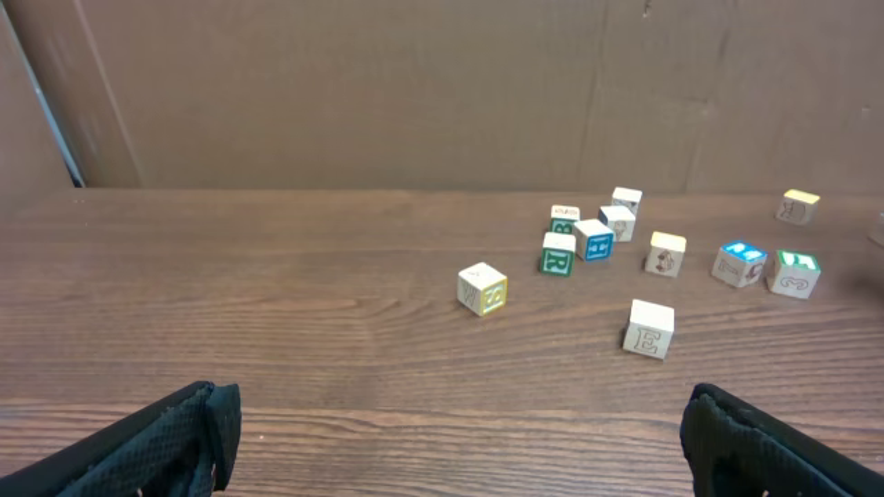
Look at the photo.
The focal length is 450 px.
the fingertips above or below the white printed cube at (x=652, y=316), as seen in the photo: below
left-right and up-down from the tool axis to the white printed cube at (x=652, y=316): right 15.8 cm, down 12.1 cm
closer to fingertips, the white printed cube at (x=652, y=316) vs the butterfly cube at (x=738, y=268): the white printed cube
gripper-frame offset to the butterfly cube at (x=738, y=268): right 27.3 cm, down 12.5 cm, forward 29.3 cm
